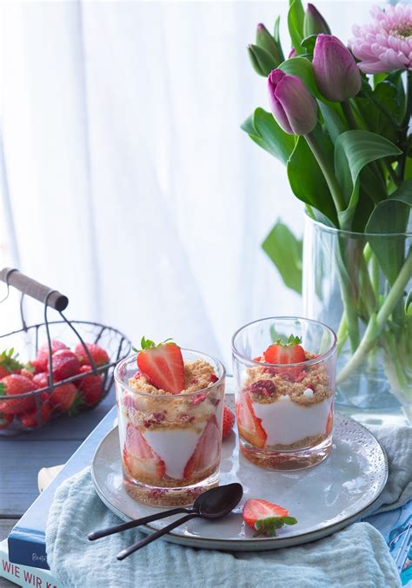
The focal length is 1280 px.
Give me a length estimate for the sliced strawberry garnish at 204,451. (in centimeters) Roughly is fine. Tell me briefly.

Around 5 cm long.

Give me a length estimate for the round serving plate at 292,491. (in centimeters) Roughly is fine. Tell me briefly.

Around 20 cm long.

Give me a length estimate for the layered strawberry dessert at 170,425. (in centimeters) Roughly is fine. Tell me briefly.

Around 11 cm long.

